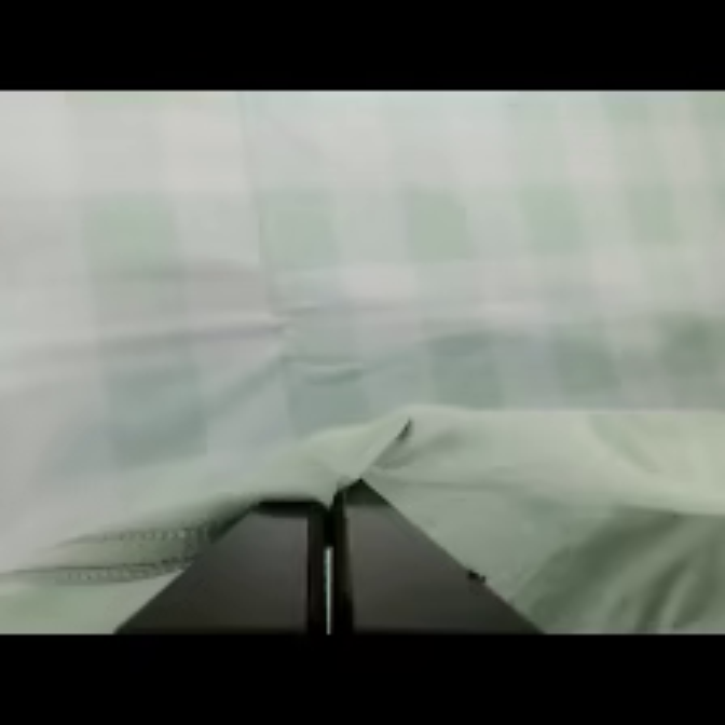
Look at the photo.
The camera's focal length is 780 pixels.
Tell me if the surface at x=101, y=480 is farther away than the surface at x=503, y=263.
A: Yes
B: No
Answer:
B
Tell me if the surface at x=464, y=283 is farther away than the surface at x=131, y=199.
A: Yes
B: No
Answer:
A
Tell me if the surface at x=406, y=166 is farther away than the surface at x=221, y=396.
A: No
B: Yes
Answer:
B
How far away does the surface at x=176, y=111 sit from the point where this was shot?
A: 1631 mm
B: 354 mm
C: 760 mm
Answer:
B
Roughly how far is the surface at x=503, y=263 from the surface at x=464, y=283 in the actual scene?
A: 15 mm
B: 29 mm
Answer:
B
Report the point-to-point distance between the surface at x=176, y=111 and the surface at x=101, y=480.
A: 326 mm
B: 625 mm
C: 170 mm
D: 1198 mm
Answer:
C
